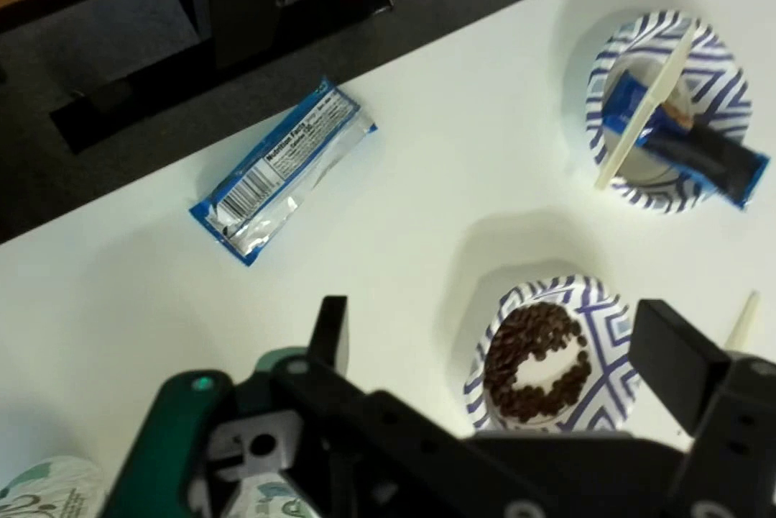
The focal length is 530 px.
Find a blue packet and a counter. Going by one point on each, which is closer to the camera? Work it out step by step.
Blue packet: pixel (285, 169), depth ≈ 31.9 cm
Counter: pixel (414, 201), depth ≈ 37.9 cm
Depths: 31.9 < 37.9
Answer: blue packet
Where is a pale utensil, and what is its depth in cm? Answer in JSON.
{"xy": [652, 101], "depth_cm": 39.0}
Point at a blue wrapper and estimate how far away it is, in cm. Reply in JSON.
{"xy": [705, 154], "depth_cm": 40.3}
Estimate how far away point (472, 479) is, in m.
0.074
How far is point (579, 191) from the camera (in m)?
0.418
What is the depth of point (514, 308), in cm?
37.6
